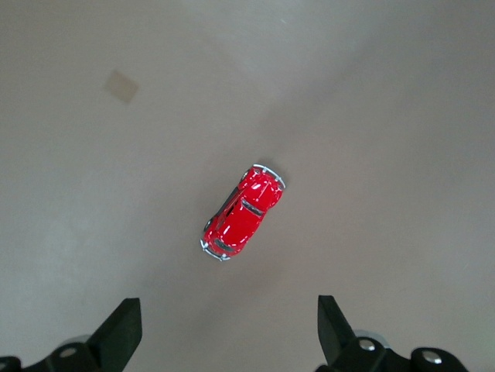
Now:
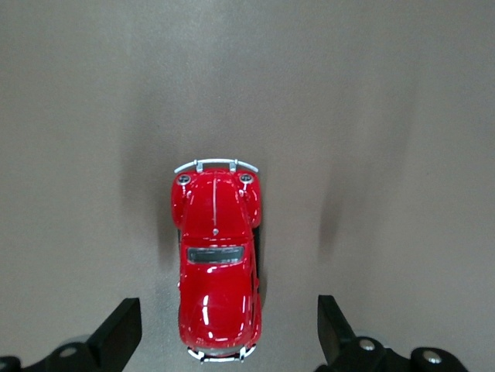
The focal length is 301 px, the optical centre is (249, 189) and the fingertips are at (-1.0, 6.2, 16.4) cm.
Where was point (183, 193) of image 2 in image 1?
[254, 177]
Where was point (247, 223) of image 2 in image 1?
[269, 205]
